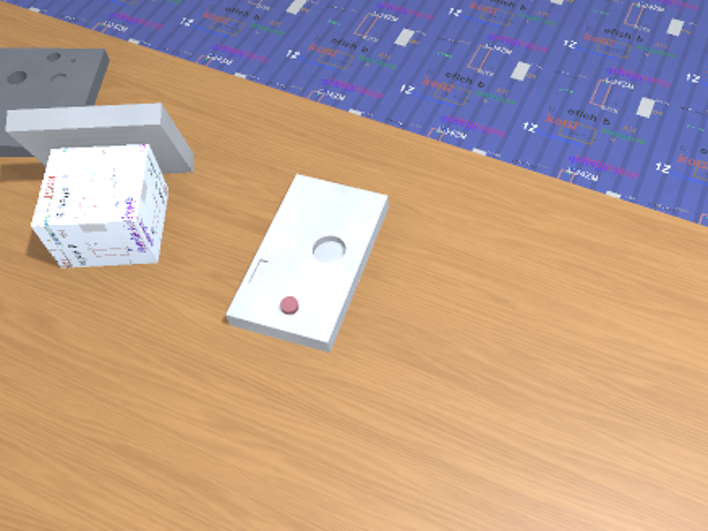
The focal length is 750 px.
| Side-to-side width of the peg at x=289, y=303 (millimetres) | 17 |
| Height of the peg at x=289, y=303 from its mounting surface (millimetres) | 7 |
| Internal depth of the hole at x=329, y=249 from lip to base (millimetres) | 10 |
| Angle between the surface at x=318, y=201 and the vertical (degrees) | 90 |
